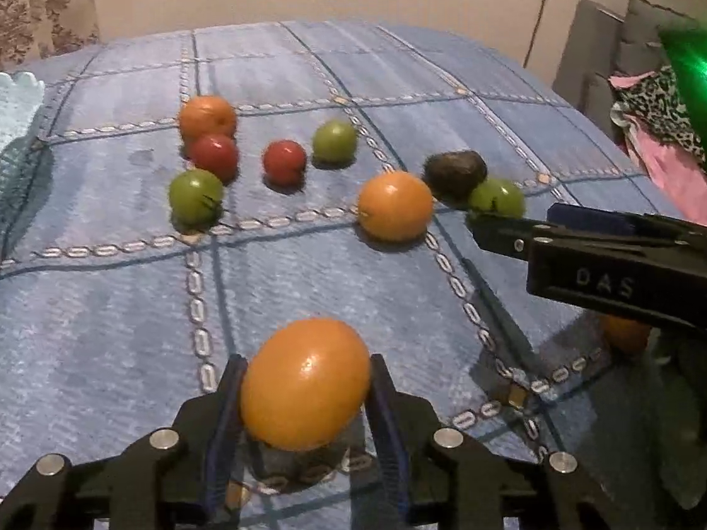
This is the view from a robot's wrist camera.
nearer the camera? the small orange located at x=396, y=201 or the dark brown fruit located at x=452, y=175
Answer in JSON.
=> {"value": "small orange"}
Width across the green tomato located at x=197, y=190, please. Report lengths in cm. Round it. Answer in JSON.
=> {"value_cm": 3}
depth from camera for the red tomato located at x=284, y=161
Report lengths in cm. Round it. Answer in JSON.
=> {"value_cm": 21}
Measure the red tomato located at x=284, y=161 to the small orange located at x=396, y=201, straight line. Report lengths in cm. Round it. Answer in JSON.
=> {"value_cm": 7}
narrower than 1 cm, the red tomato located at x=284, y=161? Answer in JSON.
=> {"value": false}
